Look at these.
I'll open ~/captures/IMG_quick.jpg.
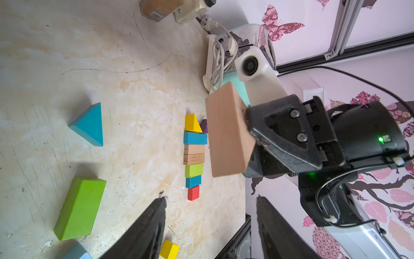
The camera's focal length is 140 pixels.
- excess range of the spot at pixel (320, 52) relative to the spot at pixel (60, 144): 0.481 meters
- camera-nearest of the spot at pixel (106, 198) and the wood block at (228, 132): The wood block at (228, 132)
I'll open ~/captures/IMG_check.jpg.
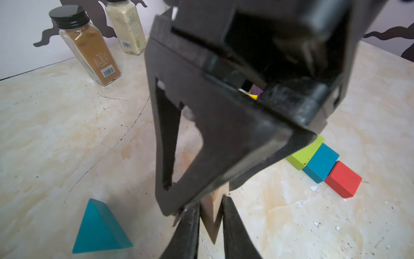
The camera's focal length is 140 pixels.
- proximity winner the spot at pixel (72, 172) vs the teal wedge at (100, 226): The teal wedge at (100, 226)
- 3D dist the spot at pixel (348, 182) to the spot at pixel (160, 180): 0.227 meters
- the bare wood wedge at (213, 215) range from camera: 0.084 meters
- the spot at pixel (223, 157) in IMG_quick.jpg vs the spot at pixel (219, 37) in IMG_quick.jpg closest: The spot at pixel (223, 157) in IMG_quick.jpg
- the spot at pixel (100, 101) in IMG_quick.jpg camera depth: 0.223 meters
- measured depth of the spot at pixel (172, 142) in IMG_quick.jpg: 0.343 meters
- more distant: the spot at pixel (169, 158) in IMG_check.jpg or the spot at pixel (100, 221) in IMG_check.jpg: The spot at pixel (100, 221) in IMG_check.jpg
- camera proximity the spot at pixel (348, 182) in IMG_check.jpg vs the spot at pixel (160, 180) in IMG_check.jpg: The spot at pixel (160, 180) in IMG_check.jpg
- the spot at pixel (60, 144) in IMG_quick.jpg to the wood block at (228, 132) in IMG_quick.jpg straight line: 0.222 meters
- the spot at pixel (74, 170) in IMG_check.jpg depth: 0.185 meters
